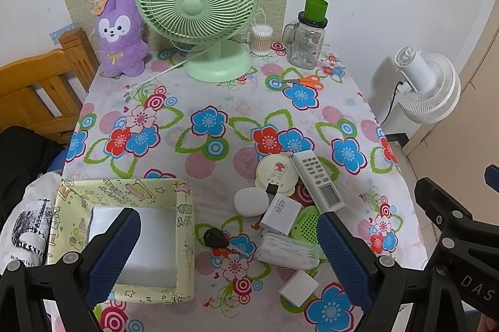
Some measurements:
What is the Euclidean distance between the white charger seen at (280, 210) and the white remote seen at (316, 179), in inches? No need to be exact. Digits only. 3
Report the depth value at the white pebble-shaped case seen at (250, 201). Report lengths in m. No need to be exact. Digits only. 0.35
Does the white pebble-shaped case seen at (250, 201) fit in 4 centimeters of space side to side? no
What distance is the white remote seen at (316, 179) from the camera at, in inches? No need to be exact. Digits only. 14
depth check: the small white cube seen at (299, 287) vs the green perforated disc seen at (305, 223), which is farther green perforated disc
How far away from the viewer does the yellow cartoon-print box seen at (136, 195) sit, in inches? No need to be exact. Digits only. 12
